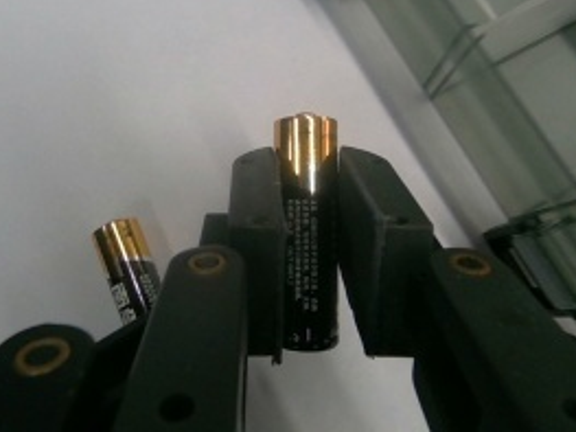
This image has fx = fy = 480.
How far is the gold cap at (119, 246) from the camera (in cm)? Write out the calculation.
Real span ≈ 1.4 cm
Endpoints: (99, 256), (143, 236)
Span in pixels = sqrt((143 - 99)^2 + (256 - 236)^2) = 48 px
Depth = focal length * real span / span in pixels = 480 * 1.4 / 48 = 14.0 cm
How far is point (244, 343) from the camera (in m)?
0.061
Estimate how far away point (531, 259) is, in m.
0.121
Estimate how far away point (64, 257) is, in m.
0.149
